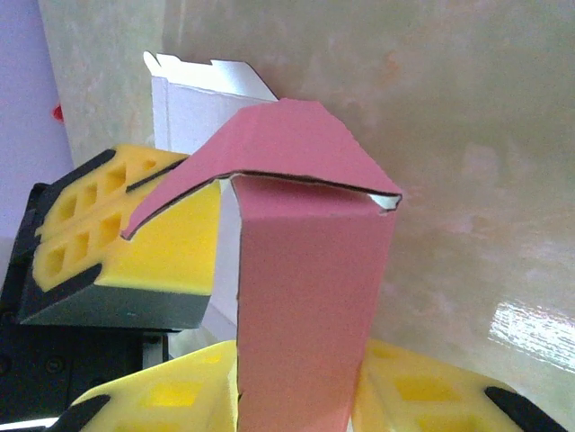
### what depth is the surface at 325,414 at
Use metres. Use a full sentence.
The estimated depth of the surface at 325,414 from the camera is 0.081 meters.

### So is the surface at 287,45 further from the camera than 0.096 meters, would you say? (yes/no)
yes

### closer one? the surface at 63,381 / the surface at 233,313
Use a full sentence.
In the comparison between the surface at 63,381 and the surface at 233,313, the closer to the camera is the surface at 63,381.

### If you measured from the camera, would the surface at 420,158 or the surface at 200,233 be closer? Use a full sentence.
Between the surface at 420,158 and the surface at 200,233, the lens is nearest to the surface at 200,233.

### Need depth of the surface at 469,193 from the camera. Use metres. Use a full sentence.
The camera sees the surface at 469,193 at a depth of 0.142 meters.

